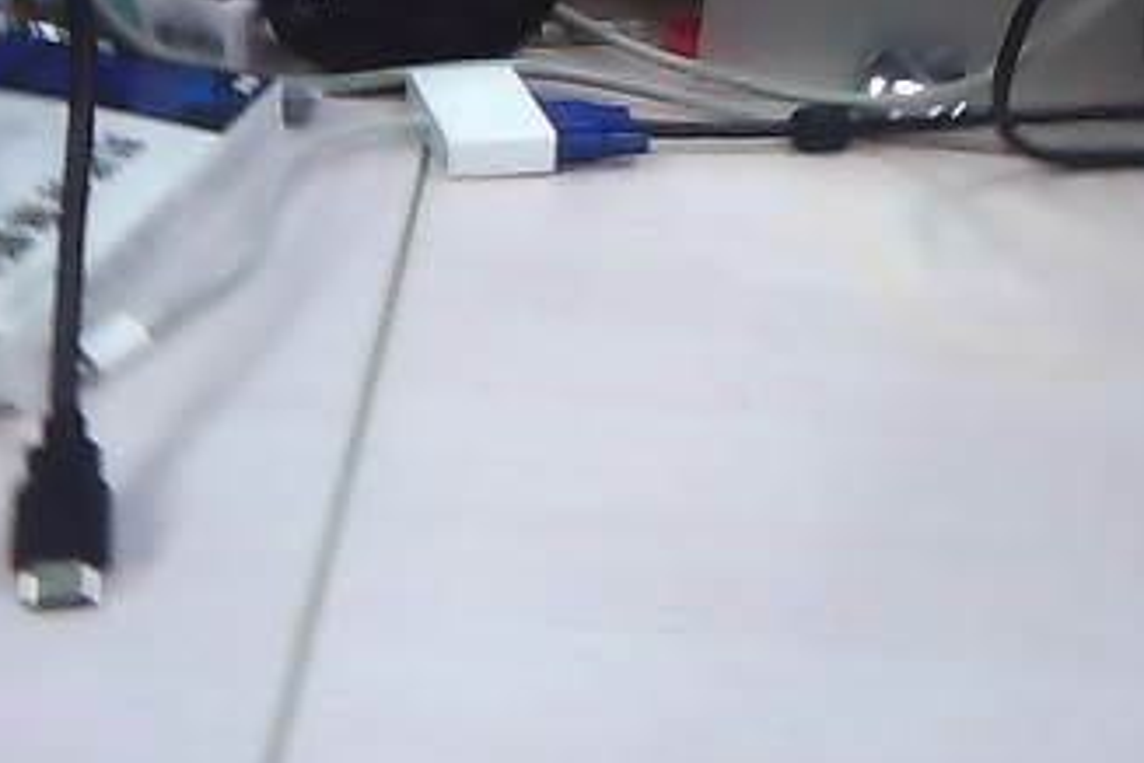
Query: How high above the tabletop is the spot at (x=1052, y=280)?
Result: Its height is 0 centimetres.
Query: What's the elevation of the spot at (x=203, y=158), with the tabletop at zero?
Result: Its height is 2 centimetres.
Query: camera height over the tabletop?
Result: The camera is at 23 centimetres.
